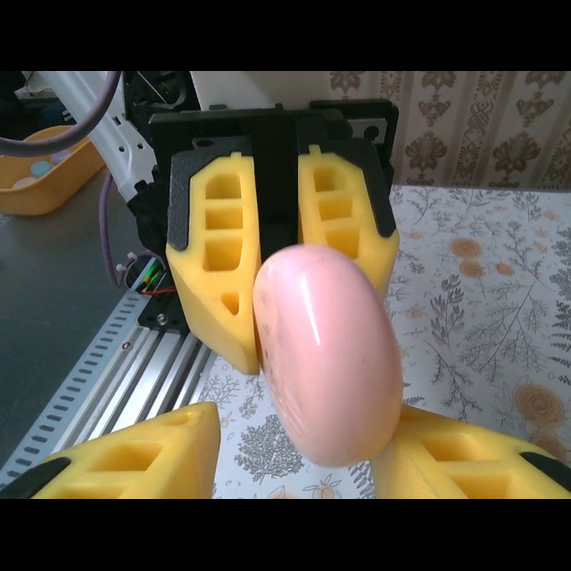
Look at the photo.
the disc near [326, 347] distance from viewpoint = 60 mm.
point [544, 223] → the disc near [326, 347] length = 552 mm.
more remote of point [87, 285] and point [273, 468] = Point [87, 285].
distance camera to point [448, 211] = 518 mm.
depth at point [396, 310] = 407 mm.
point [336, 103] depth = 135 mm.
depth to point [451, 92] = 532 mm.
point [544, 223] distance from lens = 478 mm.
